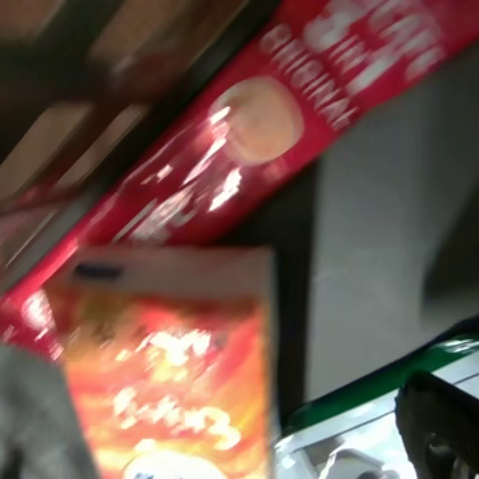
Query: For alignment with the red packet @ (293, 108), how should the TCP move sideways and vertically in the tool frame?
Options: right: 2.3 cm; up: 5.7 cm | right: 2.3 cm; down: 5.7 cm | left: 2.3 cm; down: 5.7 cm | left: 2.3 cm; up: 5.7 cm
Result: right: 2.3 cm; up: 5.7 cm
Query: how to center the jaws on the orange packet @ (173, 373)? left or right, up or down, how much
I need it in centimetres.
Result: Left: 0.3 cm; up: 0.3 cm.
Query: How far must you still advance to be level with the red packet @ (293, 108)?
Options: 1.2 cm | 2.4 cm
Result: 2.4 cm
